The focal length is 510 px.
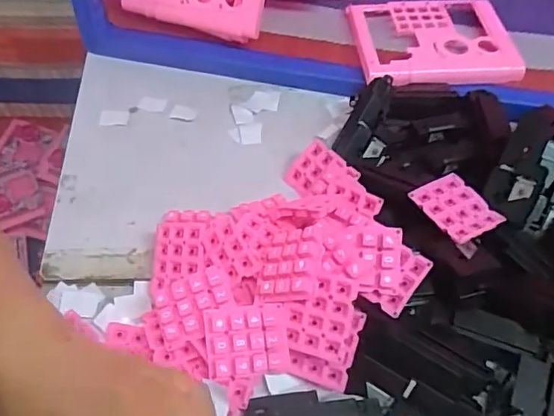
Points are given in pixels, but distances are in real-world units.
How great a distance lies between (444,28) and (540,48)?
0.119m

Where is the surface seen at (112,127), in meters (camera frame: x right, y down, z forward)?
(-0.171, -0.084, 0.525)

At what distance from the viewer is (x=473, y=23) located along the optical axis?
23.97 inches

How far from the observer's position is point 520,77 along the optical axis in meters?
0.555

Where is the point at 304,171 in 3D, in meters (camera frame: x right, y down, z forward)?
(0.025, -0.035, 0.492)

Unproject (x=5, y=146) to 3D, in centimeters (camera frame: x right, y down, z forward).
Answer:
(-69.3, -15.7, 126.6)

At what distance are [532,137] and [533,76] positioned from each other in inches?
5.90

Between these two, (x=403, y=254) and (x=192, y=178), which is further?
(x=192, y=178)

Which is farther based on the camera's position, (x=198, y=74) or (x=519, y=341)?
(x=198, y=74)

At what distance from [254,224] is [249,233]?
0.44 inches

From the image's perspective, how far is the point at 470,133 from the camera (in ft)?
1.668

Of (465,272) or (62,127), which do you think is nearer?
(465,272)

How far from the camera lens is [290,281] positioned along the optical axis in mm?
373

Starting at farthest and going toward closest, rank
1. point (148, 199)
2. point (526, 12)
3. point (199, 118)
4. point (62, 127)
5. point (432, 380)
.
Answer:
1. point (62, 127)
2. point (526, 12)
3. point (199, 118)
4. point (148, 199)
5. point (432, 380)

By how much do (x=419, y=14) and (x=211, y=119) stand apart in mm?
275

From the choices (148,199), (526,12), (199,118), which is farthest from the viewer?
(526,12)

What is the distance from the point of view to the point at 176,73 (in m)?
0.583

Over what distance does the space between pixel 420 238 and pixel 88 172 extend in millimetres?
311

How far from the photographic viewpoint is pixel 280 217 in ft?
1.419

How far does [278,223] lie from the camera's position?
1.428 ft

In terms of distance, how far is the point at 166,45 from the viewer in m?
0.584

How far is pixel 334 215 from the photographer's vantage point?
1.396 ft

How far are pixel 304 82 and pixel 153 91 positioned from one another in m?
0.167
